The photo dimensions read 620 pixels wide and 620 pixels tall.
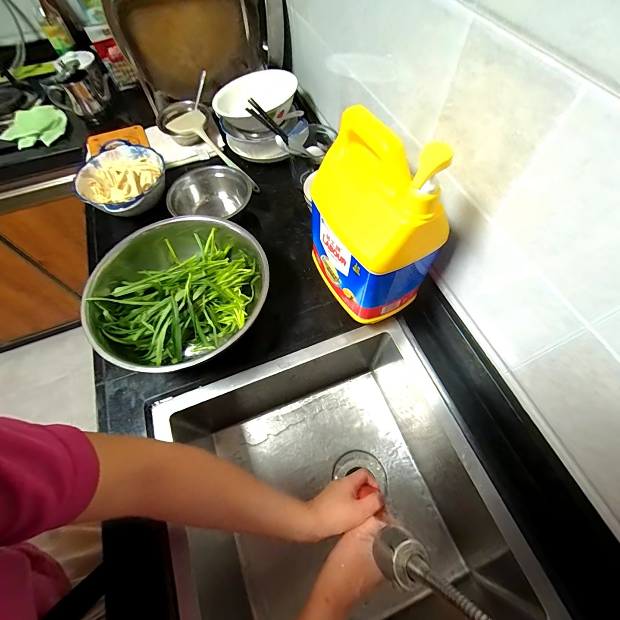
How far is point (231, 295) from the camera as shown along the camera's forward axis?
21.18 inches

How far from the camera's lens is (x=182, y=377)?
51.9 cm

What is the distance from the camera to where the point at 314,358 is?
1.744 ft

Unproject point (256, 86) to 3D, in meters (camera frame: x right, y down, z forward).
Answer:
(-0.140, -0.585, 0.803)

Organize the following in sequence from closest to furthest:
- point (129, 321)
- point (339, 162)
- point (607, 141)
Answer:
point (607, 141) → point (339, 162) → point (129, 321)

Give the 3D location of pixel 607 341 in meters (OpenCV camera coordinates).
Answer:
(0.276, 0.029, 0.284)

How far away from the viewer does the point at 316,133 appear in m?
0.689

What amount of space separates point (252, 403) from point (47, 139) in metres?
0.930

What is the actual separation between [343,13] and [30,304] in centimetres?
141.4

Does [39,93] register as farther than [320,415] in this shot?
Yes

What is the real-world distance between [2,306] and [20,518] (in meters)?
1.342

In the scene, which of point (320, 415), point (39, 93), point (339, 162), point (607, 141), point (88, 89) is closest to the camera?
point (607, 141)

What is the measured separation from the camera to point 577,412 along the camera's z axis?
34.8cm

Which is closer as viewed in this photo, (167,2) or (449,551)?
(449,551)

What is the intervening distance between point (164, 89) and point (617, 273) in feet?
3.642

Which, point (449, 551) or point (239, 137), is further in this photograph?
point (239, 137)

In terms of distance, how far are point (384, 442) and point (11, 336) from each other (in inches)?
59.55

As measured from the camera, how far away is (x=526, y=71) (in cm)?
27.2

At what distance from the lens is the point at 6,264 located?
102.3 cm

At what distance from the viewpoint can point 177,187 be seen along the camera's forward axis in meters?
0.653

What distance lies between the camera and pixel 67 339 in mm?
1413

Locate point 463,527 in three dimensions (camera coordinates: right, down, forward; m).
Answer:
(0.309, 0.437, 0.617)

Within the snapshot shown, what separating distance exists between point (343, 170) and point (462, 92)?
0.505ft
